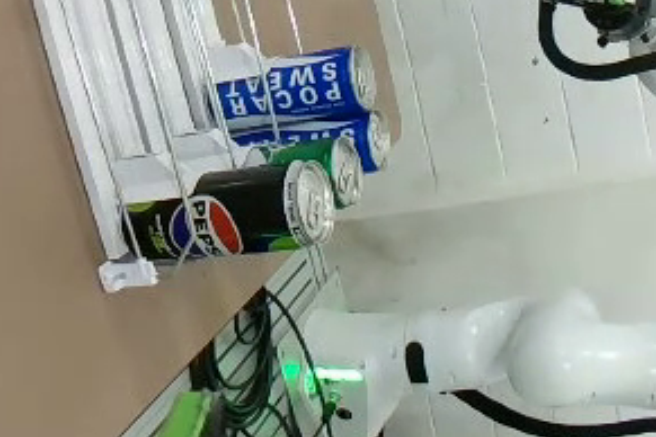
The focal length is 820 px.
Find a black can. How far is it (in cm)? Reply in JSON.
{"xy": [253, 208], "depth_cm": 49.1}
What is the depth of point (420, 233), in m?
2.24
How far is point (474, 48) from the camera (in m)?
2.05
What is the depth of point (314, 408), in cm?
104.1
